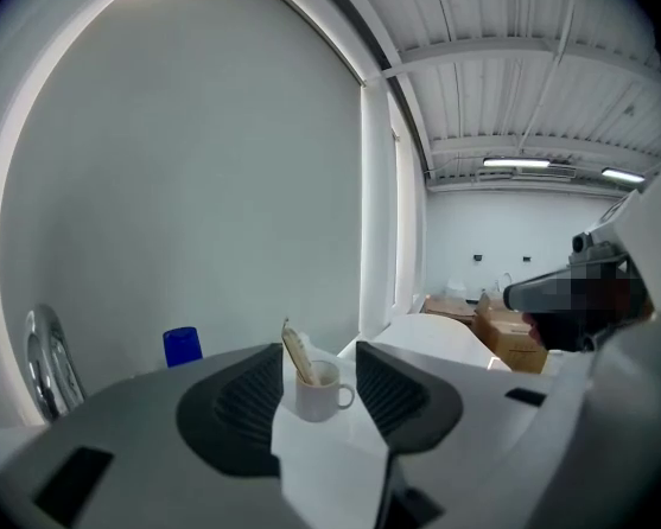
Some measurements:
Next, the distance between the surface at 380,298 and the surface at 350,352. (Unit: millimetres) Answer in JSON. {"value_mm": 417}
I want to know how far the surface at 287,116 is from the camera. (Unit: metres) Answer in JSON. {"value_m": 0.569}
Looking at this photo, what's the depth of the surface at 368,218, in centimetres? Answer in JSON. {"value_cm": 121.8}
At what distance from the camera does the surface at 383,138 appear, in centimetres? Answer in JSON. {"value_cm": 112.5}
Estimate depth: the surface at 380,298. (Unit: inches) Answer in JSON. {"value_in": 47.9}
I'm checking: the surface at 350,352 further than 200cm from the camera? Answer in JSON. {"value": false}
